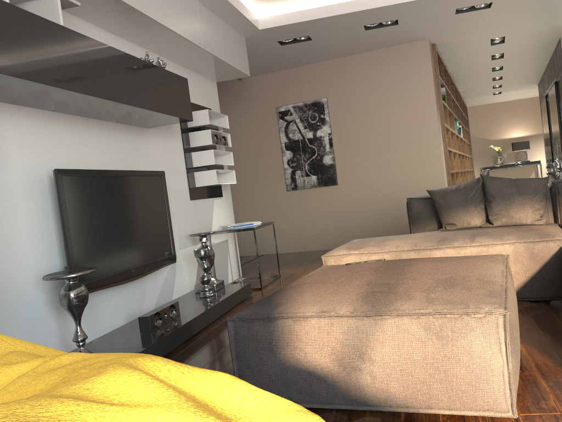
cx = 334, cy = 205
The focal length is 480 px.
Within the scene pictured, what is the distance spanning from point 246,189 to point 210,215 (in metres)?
2.32

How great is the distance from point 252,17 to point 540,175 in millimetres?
10009

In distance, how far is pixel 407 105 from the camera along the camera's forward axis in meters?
6.08

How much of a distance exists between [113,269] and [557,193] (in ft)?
9.94

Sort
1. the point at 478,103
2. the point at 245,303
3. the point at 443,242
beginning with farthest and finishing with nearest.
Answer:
the point at 478,103
the point at 245,303
the point at 443,242

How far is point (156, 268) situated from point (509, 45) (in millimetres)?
5693

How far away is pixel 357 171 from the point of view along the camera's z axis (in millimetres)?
6367

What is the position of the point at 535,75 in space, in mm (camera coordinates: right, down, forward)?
(3878, -2523, 9295)

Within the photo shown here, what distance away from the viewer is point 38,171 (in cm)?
260

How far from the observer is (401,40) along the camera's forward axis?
5.89 m

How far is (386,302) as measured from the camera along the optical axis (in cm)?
174

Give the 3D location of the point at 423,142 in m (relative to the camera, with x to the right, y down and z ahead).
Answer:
(1.12, -0.80, 6.06)

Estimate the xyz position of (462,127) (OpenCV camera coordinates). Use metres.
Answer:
(2.80, -1.72, 10.52)

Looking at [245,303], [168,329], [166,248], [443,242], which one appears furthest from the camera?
[245,303]

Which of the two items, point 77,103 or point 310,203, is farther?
point 310,203

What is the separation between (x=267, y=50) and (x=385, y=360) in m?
4.68

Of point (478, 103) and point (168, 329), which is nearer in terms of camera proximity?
point (168, 329)

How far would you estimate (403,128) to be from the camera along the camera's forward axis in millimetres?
6126

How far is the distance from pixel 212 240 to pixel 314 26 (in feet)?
7.91

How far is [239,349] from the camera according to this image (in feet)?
6.13

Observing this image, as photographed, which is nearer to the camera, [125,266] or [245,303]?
[125,266]

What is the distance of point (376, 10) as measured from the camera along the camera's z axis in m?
4.74

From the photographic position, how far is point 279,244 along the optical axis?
22.4 feet
